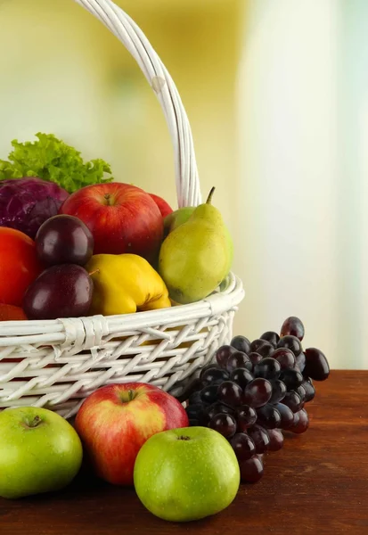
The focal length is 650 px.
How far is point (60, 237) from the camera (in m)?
0.760
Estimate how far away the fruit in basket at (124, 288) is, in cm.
79.9
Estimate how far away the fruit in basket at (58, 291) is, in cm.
72.7
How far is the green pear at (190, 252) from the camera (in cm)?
88.0
